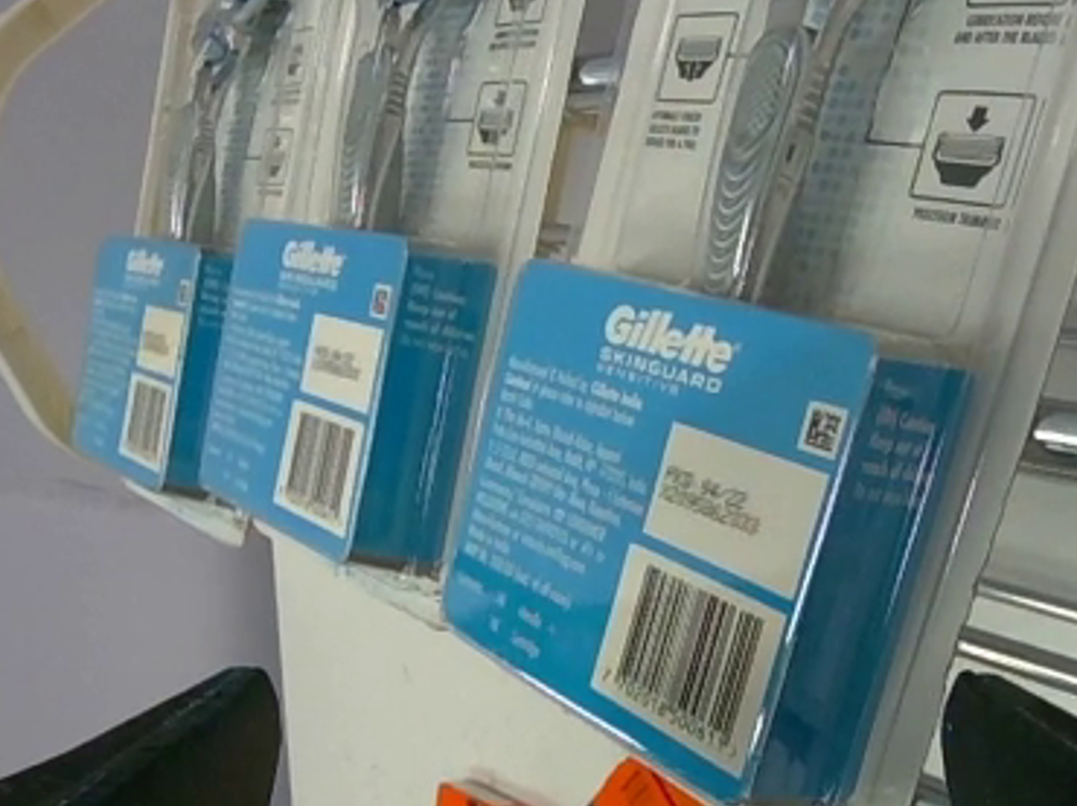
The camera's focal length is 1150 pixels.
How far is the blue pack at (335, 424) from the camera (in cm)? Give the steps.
Real size ≈ 7.1 cm
Endpoints: (312, 546), (371, 235)
Apparent size = sqrt((371 - 312)^2 + (546 - 235)^2) = 317 px
Distance from the camera = focal length * real size / apparent size = 1150 * 7.1 / 317 = 25.8 cm
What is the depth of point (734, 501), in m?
0.170
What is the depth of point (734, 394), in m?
0.172
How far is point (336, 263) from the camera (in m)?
0.263
